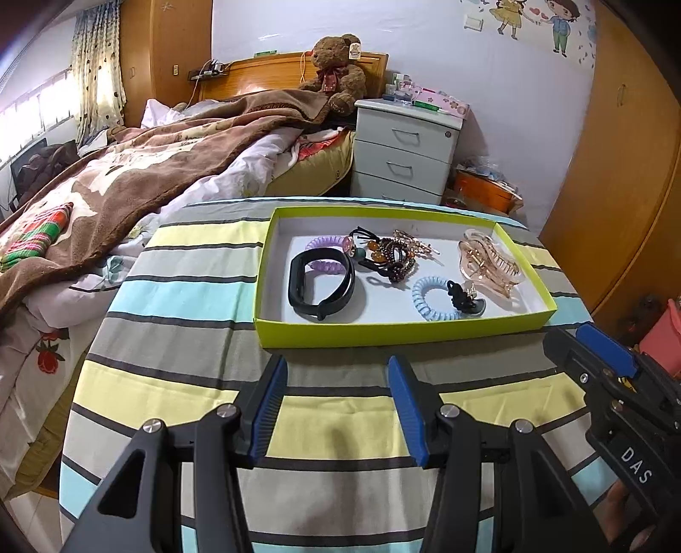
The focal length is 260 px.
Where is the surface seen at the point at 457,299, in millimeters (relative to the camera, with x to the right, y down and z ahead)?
(100, 6, 200)

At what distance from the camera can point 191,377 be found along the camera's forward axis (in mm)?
163

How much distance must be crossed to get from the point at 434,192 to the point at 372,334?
3.011 feet

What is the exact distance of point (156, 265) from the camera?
240 mm

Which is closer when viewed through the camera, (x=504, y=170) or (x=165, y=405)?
(x=165, y=405)

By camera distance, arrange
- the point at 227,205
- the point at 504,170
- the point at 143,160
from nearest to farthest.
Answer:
1. the point at 227,205
2. the point at 143,160
3. the point at 504,170

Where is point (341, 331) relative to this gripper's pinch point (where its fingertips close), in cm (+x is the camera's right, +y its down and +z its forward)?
(0.3, -0.9, 4.1)

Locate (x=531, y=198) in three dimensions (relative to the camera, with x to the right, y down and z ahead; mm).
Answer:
(1048, -511, 1055)

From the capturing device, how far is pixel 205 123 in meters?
0.90

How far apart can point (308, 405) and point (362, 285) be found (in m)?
0.12

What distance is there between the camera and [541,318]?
0.636ft

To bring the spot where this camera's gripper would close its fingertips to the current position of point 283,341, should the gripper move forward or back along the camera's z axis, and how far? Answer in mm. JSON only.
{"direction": "forward", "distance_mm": 49}

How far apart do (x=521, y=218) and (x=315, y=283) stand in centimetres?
145.4

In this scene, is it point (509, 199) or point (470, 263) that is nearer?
point (470, 263)

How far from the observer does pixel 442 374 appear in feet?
0.59

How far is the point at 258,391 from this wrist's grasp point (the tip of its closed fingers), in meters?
0.05

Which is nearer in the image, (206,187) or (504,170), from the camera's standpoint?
(206,187)

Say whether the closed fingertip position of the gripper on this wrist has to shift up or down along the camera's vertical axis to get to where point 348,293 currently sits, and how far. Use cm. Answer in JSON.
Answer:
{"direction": "up", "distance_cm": 3.4}

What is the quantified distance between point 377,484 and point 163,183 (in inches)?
26.01

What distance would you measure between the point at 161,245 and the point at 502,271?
376mm

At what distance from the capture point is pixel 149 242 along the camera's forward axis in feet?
0.88

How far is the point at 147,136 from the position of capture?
909 mm

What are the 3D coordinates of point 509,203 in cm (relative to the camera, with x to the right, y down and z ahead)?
(80.2, -41.7, 97.0)

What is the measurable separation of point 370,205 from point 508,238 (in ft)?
0.61

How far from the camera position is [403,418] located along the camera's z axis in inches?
3.56

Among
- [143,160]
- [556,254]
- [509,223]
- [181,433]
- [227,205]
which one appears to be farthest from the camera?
[556,254]

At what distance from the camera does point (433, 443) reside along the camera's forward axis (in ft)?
0.22
